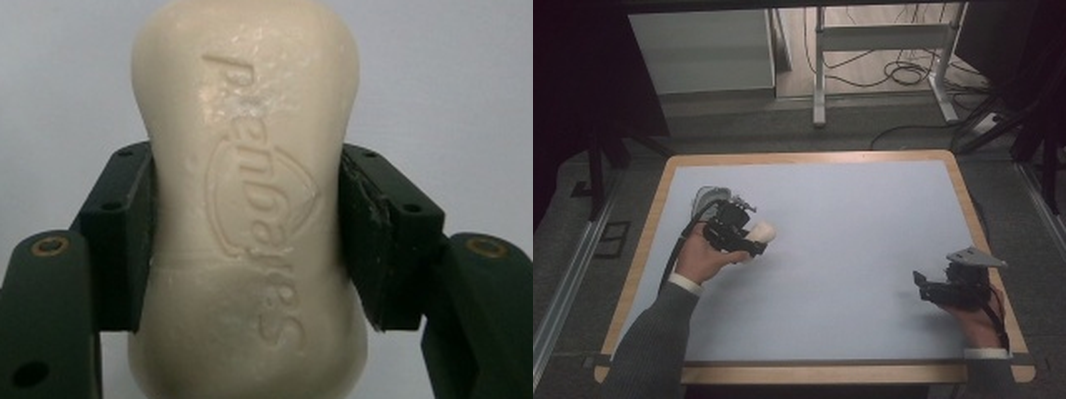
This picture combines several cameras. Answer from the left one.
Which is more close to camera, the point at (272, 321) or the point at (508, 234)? The point at (272, 321) is closest.
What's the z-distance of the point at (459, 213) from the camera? 19.6 centimeters from the camera.
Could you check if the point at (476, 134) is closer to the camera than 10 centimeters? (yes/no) No
